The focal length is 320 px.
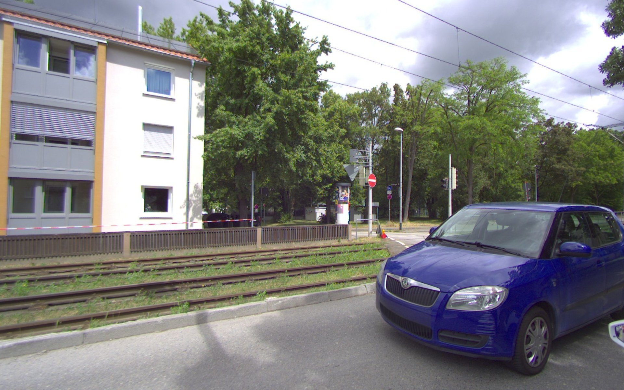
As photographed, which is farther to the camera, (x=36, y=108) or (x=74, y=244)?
(x=36, y=108)

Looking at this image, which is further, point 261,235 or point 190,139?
point 190,139

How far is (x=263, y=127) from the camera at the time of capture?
13.8 m

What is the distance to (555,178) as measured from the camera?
3905 centimetres

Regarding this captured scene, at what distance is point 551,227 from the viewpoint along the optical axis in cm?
406

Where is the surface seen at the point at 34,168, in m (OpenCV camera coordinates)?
(-10.44, -1.05, 11.96)

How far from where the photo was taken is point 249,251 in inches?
396

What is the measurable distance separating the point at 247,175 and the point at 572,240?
585 inches

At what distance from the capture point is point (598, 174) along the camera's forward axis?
4152 centimetres

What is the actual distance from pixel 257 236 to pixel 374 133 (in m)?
28.4

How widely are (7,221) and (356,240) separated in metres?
12.7

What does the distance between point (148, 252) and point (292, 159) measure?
23.4ft

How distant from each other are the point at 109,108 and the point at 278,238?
915 centimetres

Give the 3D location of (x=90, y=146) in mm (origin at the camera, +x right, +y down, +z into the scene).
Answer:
(-8973, -1971, 12833)

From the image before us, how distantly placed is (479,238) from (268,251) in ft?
25.0

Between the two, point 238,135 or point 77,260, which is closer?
point 77,260

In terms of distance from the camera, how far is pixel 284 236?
11725 millimetres

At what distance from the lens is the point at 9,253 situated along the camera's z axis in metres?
7.84

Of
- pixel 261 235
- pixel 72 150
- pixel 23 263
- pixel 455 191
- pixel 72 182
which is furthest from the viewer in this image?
pixel 455 191

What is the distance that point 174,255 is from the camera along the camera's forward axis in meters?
8.97

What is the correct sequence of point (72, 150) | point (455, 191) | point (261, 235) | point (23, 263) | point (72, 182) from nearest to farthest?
point (23, 263), point (261, 235), point (72, 150), point (72, 182), point (455, 191)

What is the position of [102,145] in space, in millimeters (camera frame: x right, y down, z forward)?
(-8859, -2098, 13367)

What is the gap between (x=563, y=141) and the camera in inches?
1485
